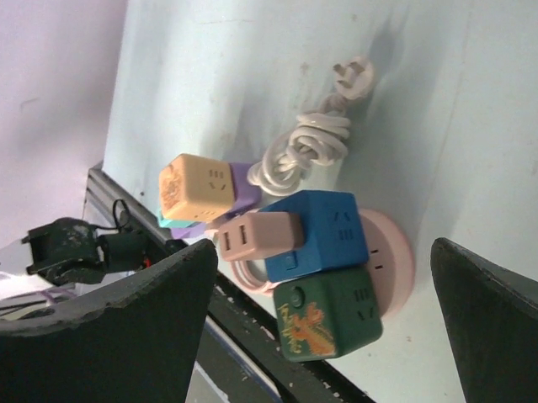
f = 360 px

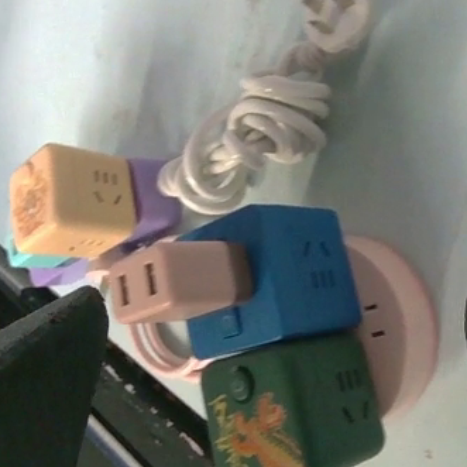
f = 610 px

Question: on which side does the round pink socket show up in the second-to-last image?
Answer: right

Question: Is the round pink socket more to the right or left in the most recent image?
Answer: right

